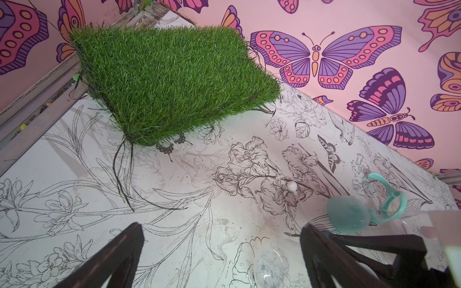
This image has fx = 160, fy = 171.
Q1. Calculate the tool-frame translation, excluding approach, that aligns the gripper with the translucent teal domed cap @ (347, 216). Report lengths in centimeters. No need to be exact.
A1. right by 24 cm / down by 18 cm

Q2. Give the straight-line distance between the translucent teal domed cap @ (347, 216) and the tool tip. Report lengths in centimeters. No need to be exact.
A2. 34 cm

